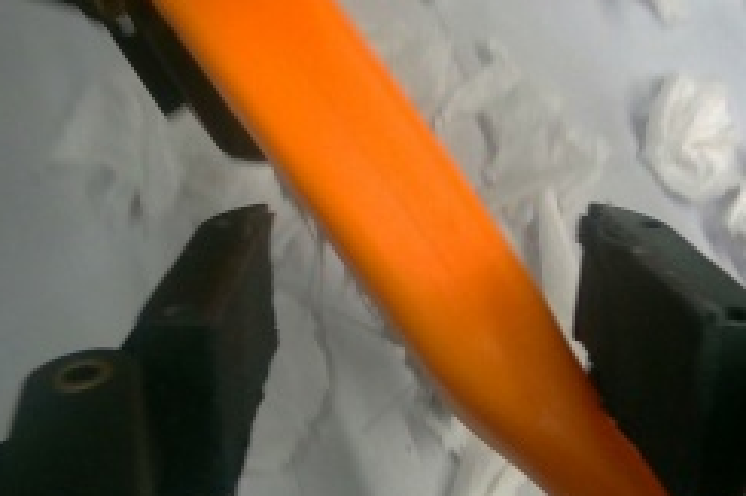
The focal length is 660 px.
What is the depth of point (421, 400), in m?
0.190
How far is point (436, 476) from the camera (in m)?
0.185
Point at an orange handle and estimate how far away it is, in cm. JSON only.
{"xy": [339, 132], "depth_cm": 8.2}
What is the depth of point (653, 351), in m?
0.078
